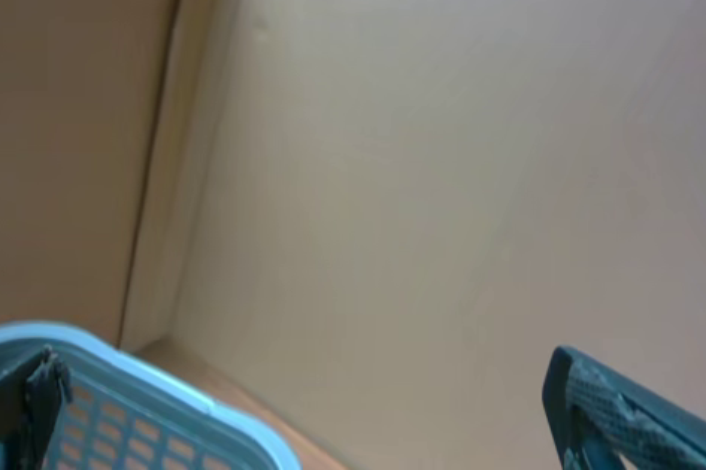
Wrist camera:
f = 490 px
wrist-cam gripper alignment to the blue basket located at 142,423 - Left: 0.144 m / down: 0.294 m
range to the blue basket located at 142,423 - 0.430 m
